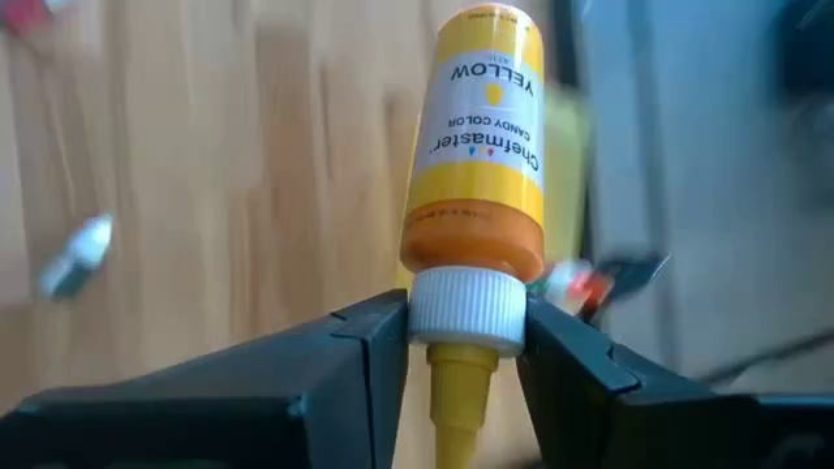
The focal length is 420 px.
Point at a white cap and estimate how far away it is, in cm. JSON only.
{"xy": [467, 308], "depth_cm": 8.6}
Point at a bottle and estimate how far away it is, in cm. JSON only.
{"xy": [473, 233], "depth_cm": 9.0}
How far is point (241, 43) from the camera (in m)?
0.286
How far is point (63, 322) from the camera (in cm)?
24.1
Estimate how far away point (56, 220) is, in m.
0.241
